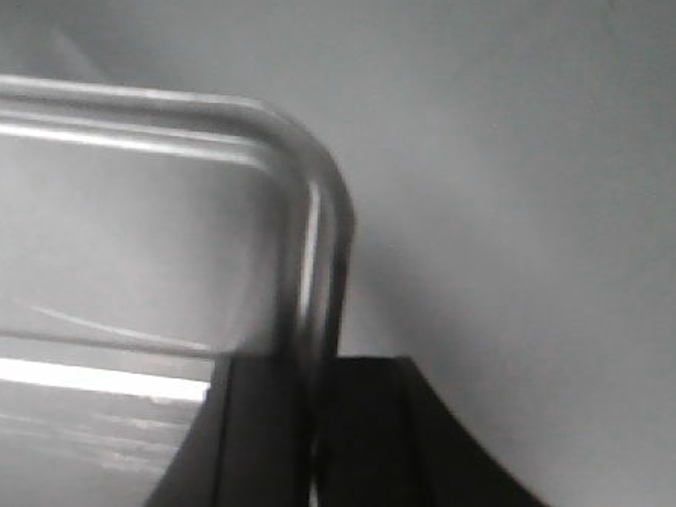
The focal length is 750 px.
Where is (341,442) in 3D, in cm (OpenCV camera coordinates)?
(0.0, 2.3, 9.1)

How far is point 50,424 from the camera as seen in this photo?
152 mm

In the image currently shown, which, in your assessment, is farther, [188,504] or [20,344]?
[20,344]

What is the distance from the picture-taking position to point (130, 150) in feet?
0.400

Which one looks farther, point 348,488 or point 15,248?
point 15,248

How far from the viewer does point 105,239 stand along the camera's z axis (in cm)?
12.0

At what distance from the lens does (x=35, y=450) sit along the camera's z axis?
15.3 centimetres

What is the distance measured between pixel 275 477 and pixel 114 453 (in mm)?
85

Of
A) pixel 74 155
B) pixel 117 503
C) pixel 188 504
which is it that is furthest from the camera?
pixel 117 503

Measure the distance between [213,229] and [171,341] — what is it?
0.075ft

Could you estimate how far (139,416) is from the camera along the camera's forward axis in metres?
0.151

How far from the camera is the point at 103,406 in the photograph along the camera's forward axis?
0.490ft

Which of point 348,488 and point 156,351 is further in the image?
point 156,351

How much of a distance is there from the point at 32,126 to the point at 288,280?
49 mm

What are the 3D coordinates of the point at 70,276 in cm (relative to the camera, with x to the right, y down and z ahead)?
(-4.6, 0.4, 12.7)

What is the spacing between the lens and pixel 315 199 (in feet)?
0.405

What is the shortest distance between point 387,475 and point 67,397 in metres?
0.086

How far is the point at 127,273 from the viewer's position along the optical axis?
0.411 feet

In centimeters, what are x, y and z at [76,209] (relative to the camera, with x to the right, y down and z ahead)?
(-4.2, -0.7, 11.8)

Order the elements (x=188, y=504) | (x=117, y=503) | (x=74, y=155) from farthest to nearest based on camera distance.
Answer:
(x=117, y=503) > (x=74, y=155) > (x=188, y=504)

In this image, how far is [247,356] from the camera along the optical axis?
0.127 metres

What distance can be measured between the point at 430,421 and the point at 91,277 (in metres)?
0.065

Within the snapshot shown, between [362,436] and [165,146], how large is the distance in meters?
0.059
